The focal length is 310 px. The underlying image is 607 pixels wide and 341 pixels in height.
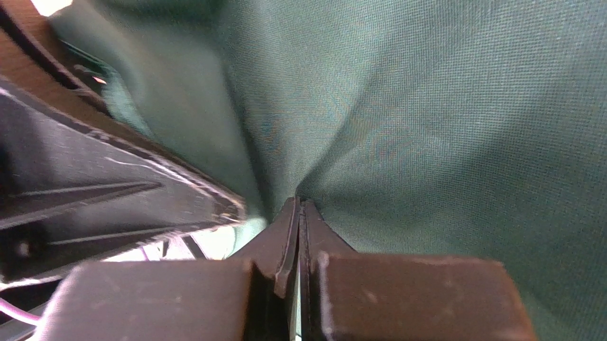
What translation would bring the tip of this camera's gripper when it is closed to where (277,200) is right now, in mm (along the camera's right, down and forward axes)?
(-11, -1, 8)

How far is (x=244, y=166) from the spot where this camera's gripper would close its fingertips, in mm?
33

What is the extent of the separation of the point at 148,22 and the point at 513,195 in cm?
15.2

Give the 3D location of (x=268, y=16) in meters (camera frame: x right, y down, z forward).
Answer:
(-0.013, -0.064, 0.127)

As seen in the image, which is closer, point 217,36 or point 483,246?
point 483,246

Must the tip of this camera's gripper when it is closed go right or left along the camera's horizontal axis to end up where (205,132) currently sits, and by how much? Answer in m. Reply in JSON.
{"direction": "left", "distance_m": 0.040}

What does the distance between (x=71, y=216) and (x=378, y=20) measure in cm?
12.3

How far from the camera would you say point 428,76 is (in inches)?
3.63

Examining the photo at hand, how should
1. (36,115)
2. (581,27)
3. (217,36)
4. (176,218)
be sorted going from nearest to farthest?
(581,27)
(36,115)
(176,218)
(217,36)

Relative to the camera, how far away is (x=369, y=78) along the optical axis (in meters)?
0.106

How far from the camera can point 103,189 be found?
0.103m

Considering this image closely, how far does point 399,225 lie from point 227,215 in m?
0.068

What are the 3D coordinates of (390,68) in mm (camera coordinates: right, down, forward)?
(30, -33, 100)

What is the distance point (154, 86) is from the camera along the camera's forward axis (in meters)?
0.118

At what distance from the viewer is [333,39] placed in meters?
0.111

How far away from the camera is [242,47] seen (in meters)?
0.139

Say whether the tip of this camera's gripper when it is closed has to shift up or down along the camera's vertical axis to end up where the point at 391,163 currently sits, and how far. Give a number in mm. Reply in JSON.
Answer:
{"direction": "up", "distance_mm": 19}

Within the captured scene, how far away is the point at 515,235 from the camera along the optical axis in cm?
9.0

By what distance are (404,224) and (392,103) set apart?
0.152 feet

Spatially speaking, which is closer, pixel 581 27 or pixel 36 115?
pixel 581 27

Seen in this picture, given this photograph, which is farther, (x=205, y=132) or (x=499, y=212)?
(x=205, y=132)

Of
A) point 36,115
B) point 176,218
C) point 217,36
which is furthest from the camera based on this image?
point 217,36

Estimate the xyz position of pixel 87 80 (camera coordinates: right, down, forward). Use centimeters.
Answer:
(-7.1, -3.0, 10.1)

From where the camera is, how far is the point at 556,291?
8.8 centimetres

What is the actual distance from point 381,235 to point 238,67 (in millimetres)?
99

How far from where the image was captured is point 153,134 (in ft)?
0.359
